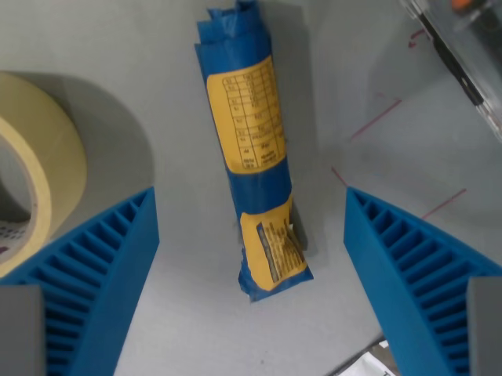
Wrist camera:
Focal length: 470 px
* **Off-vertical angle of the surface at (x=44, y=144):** 1°
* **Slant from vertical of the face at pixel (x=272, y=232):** 83°
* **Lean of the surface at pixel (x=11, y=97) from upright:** 1°
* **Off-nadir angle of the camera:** 22°
